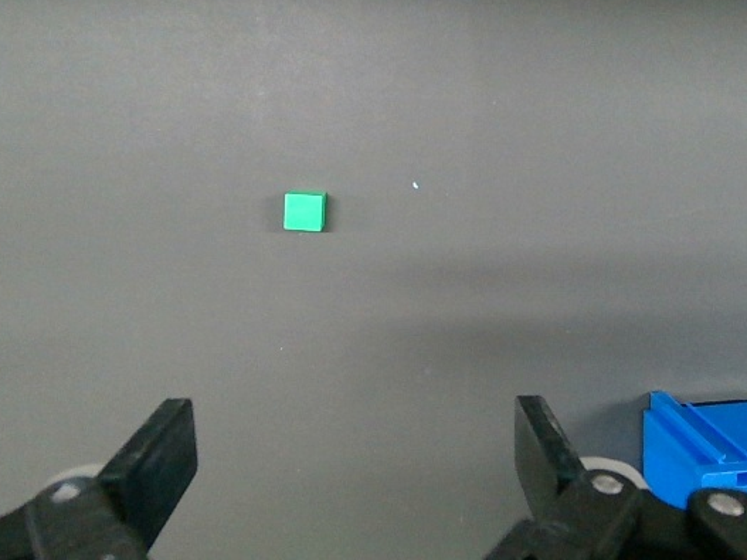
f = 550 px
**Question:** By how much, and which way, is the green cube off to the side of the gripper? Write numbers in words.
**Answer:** left three inches

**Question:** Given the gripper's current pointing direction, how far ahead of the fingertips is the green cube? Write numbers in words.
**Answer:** fifteen inches

